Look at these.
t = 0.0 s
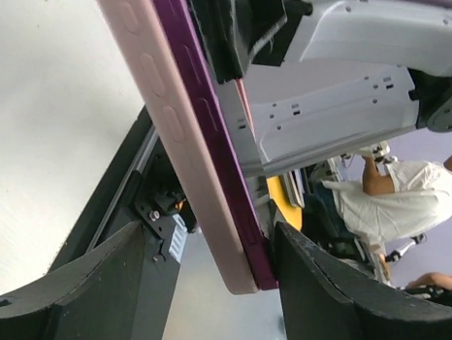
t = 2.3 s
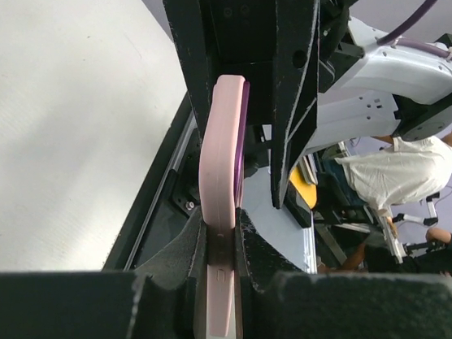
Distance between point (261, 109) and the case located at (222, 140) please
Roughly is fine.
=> I'd say 121 mm.
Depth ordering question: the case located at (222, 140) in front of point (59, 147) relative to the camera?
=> yes
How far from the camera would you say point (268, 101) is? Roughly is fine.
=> 220 mm from the camera.
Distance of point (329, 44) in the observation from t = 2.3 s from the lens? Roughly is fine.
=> Point (329, 44) in the observation from t = 2.3 s sits about 280 mm away.
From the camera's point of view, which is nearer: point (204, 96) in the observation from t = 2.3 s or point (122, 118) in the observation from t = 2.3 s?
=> It looks like point (204, 96) in the observation from t = 2.3 s is nearer.
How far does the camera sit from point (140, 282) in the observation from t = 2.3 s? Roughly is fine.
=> Maybe 39 mm.
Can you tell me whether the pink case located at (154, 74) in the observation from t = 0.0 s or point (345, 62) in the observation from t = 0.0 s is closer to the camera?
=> The pink case located at (154, 74) in the observation from t = 0.0 s is closest.
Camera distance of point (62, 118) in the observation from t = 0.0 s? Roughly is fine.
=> 403 mm.
